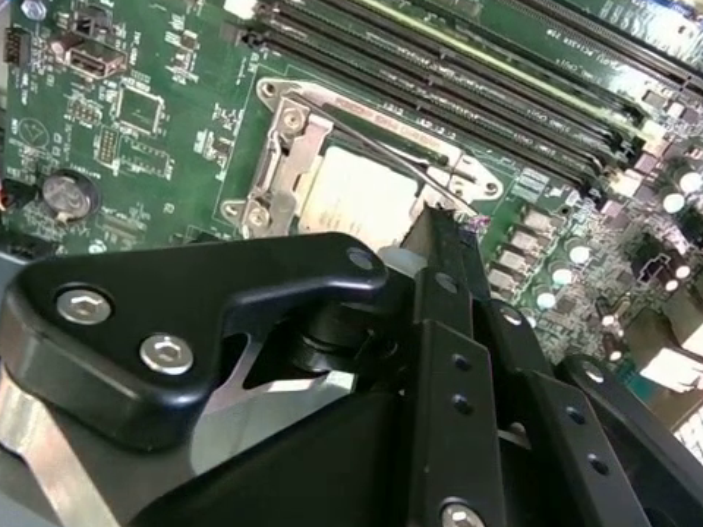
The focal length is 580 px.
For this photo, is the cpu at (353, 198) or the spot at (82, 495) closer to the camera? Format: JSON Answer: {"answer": "spot at (82, 495)"}
